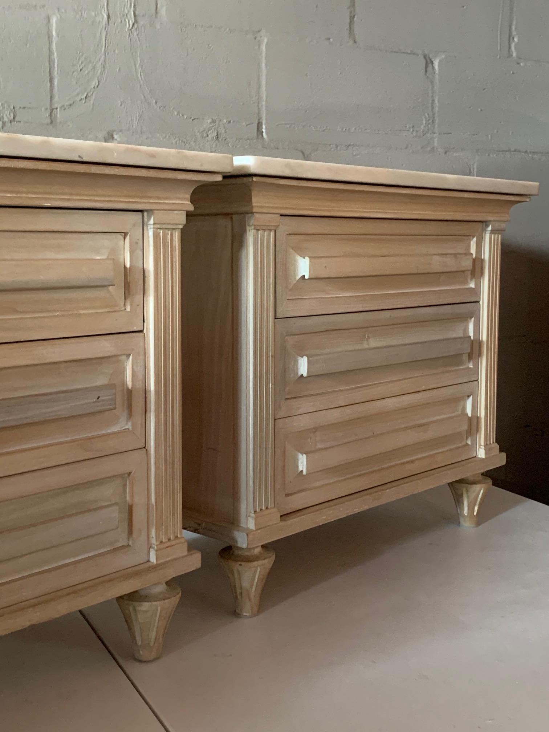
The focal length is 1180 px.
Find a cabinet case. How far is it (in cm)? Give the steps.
Location: (336, 348)
Opposite edges: (237, 608), (413, 176)
Size in the image = sqrt((413 - 237)^2 + (608 - 176)^2) = 466 px
True size: about 67.6 cm
Distance from the camera = focal length * true size / size in the image = 1180 * 67.6 / 466 = 171.2 cm
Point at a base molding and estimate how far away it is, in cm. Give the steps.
Location: (341, 505)
Opposite edges: (187, 529), (504, 461)
Size in the image = sqrt((504 - 187)^2 + (529 - 461)^2) = 324 px
True size: about 47.7 cm
Distance from the camera = focal length * true size / size in the image = 1180 * 47.7 / 324 = 173.7 cm
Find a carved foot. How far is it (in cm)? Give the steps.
Location: (149, 617)
Opposite edges: (139, 660), (157, 584)
Size in the image = sqrt((157 - 139)^2 + (660 - 584)^2) = 78 px
True size: about 10.4 cm
Distance from the camera = focal length * true size / size in the image = 1180 * 10.4 / 78 = 157.3 cm
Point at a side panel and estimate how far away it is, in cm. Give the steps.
Location: (208, 367)
Opposite edges: (206, 216), (210, 519)
Size in the image = sqrt((210 - 206)^2 + (519 - 216)^2) = 303 px
True size: about 43.1 cm
Distance from the camera = focal length * true size / size in the image = 1180 * 43.1 / 303 = 167.8 cm
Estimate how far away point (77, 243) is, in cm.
143.4
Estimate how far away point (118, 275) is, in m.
1.47
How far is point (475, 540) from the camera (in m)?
2.01
